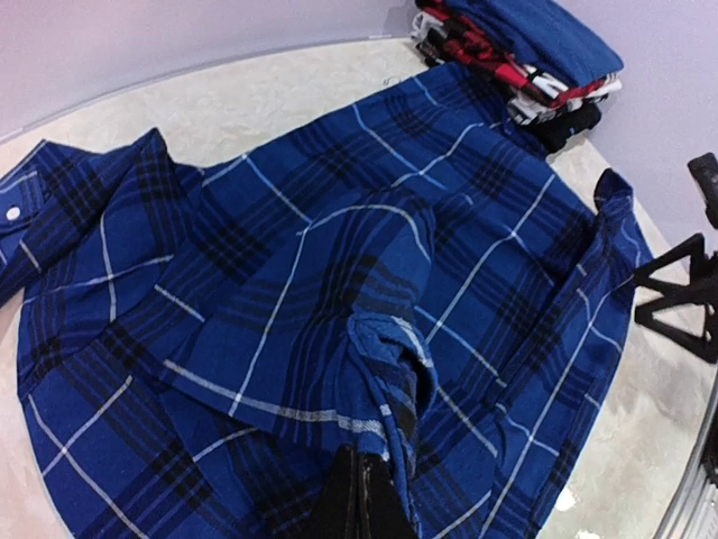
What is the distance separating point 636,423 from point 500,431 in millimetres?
198

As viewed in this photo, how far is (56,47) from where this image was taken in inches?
9.94

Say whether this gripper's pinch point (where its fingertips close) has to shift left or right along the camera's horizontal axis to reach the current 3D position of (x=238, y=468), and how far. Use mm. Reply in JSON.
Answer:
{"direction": "left", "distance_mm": 70}

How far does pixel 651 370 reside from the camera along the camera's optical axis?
1.111 feet

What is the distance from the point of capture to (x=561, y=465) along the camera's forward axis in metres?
0.25

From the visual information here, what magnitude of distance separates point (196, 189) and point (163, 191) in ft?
0.10

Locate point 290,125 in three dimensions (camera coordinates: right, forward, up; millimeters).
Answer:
(-65, 356, 137)

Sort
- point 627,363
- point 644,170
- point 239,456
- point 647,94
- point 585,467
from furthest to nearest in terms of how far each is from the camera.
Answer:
point 644,170 > point 647,94 > point 627,363 > point 585,467 > point 239,456

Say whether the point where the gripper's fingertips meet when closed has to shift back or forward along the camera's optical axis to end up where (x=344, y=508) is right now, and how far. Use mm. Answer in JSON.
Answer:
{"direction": "back", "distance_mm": 30}

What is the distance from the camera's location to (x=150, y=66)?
34.8 centimetres

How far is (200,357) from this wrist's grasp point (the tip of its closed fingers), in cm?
15.8

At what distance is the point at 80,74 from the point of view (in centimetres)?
29.6

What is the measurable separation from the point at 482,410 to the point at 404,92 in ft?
1.11

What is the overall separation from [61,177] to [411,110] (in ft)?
1.18

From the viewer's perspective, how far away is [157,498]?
17.6 cm

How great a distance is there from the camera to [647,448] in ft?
0.95

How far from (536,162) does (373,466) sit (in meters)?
0.37

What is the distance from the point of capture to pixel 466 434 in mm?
245

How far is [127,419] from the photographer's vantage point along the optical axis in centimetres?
19.0

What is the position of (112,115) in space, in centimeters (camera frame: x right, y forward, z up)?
(-24.2, 30.7, 14.8)

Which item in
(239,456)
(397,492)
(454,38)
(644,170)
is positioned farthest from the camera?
(644,170)

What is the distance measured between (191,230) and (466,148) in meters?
0.29

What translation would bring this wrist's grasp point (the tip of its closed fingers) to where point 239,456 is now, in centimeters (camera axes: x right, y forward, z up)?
(-6.9, 10.7, -6.1)

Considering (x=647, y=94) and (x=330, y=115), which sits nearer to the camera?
(x=330, y=115)

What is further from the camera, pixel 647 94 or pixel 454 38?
pixel 647 94

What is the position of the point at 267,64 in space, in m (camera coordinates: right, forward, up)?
(-0.102, 0.394, 0.231)

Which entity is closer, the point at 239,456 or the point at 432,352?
the point at 239,456
